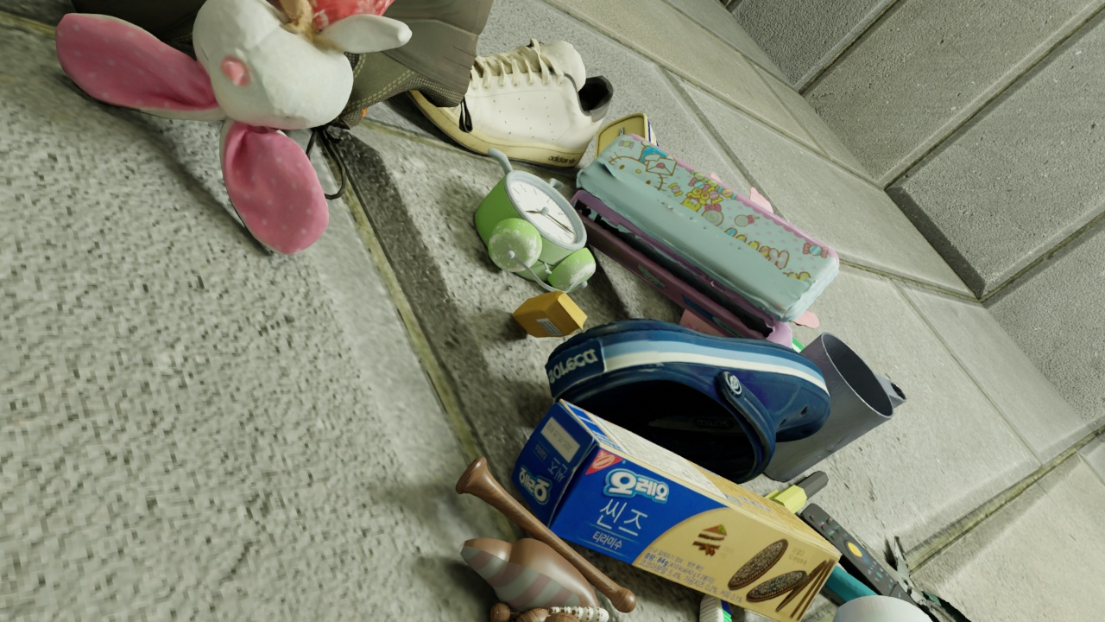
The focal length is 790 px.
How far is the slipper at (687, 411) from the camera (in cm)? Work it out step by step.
Opposite edges: (582, 332), (809, 436)
Real span parallel to the image plane ≈ 16.5 cm
Span in pixels = sqrt((809 - 582)^2 + (436 - 332)^2) = 250 px
Distance = focal length * real span / span in pixels = 790 * 16.5 / 250 = 52.1 cm
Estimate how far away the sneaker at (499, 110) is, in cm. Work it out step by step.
Opposite edges: (409, 93), (599, 128)
Real span parallel to the image plane ≈ 17.0 cm
Span in pixels = sqrt((599 - 409)^2 + (128 - 93)^2) = 193 px
Distance = focal length * real span / span in pixels = 790 * 17.0 / 193 = 69.6 cm
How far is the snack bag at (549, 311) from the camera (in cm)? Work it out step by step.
Opposite edges: (512, 314), (586, 314)
Real span parallel to the image plane ≈ 4.7 cm
Span in pixels = 586 - 512 = 74 px
Distance = focal length * real span / span in pixels = 790 * 4.7 / 74 = 50.2 cm
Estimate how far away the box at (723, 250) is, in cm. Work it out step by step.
Opposite edges: (597, 153), (808, 309)
Real span parallel to the image plane ≈ 21.0 cm
Span in pixels = sqrt((808 - 597)^2 + (309 - 153)^2) = 262 px
Distance = focal length * real span / span in pixels = 790 * 21.0 / 262 = 63.3 cm
